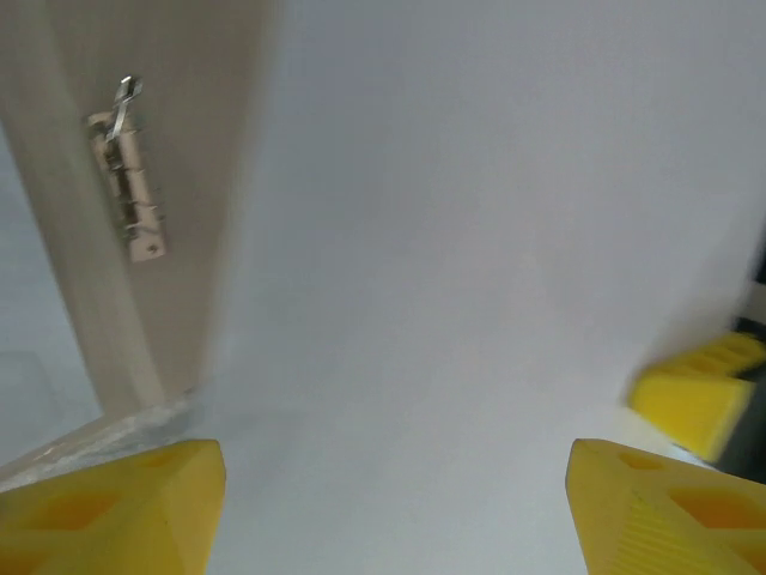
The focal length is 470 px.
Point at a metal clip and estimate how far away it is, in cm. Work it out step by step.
Location: (113, 134)
Endpoints: (114, 100), (138, 260)
Span in pixels = √((138 − 114)² + (260 − 100)²) = 162 px
Real span ≈ 10.9 cm
Depth = focal length × real span ÷ span in pixels = 470 × 10.9 ÷ 162 = 31.6 cm
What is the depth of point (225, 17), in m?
0.376
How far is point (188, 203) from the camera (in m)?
0.361
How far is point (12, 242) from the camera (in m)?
0.273
